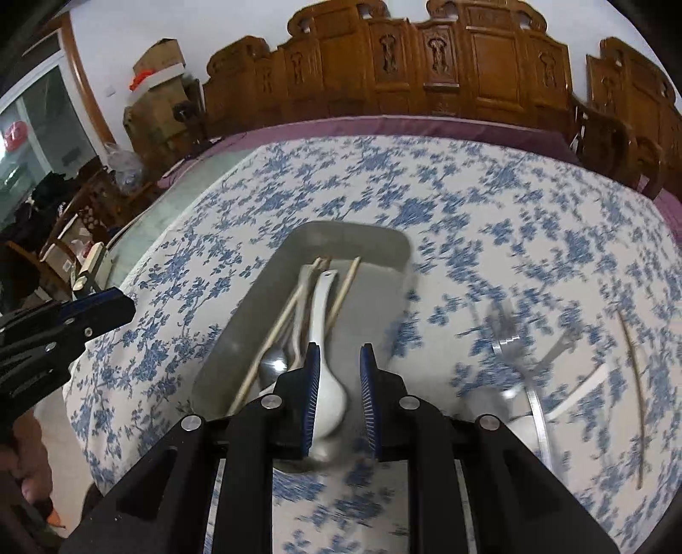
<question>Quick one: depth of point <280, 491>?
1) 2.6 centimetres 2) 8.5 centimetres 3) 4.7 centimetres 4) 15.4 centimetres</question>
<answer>4</answer>
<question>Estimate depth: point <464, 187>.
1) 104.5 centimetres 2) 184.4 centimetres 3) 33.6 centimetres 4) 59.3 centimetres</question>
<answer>3</answer>
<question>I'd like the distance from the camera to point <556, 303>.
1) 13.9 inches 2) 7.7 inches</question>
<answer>2</answer>
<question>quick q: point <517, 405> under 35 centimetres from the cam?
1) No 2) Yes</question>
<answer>2</answer>
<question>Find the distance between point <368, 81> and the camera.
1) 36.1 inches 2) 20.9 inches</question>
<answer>1</answer>
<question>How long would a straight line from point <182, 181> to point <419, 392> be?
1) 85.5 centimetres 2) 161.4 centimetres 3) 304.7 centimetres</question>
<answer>1</answer>
